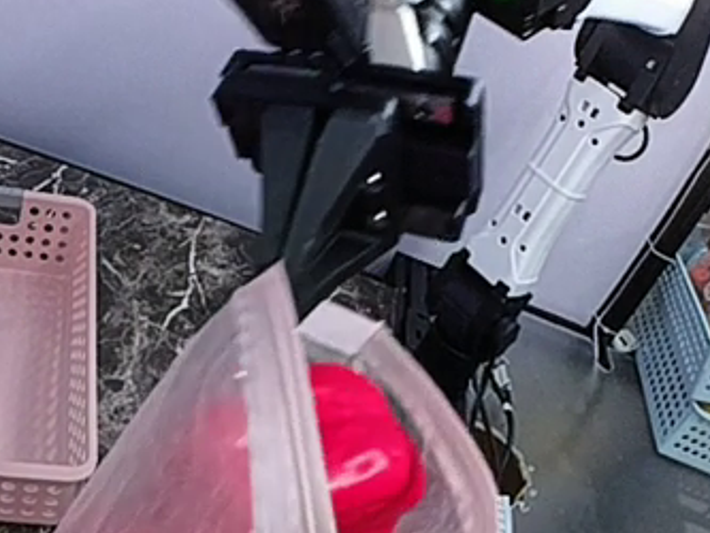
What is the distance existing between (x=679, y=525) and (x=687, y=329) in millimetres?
223

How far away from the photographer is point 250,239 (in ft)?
2.67

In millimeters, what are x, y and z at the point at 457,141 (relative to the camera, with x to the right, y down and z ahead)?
(38, -45, 265)

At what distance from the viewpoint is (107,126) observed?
835 millimetres

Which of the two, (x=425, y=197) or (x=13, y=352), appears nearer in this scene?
(x=425, y=197)

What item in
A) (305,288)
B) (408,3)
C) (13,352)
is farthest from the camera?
(13,352)

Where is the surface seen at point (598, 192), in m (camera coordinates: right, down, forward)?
(0.292, -0.089, 0.845)

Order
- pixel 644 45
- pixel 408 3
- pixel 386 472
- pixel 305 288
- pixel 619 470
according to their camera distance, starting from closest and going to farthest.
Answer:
pixel 386 472, pixel 305 288, pixel 408 3, pixel 644 45, pixel 619 470

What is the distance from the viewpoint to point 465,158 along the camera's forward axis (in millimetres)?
267

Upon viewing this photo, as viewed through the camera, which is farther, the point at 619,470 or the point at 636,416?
the point at 636,416

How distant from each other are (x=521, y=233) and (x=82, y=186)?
0.47 metres

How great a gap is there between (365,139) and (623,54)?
0.37 metres

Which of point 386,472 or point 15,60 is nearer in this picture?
point 386,472

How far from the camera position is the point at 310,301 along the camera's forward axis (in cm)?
25.4

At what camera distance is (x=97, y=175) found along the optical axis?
79.9cm

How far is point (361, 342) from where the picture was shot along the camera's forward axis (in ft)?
0.92

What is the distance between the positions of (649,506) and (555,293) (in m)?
0.30

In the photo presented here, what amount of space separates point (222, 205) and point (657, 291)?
0.57 metres

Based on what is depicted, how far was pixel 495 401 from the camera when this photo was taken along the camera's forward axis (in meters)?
0.73

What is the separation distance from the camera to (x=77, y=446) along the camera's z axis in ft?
1.47

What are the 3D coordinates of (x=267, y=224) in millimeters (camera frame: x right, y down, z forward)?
(-29, -14, 244)

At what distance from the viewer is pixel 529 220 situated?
1.980 ft

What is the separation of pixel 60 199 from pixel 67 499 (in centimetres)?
28.2
